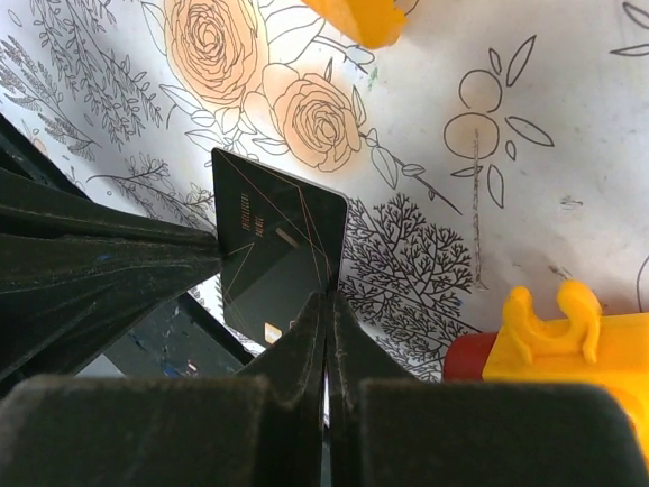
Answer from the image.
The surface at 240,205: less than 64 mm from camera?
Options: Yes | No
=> No
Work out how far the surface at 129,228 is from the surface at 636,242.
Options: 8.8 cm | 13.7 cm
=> 13.7 cm
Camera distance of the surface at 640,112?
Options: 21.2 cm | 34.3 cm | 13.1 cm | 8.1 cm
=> 8.1 cm
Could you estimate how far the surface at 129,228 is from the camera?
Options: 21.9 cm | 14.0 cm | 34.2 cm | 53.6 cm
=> 14.0 cm
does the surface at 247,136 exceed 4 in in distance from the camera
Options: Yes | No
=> Yes
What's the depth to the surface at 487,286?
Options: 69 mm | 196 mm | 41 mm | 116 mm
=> 116 mm
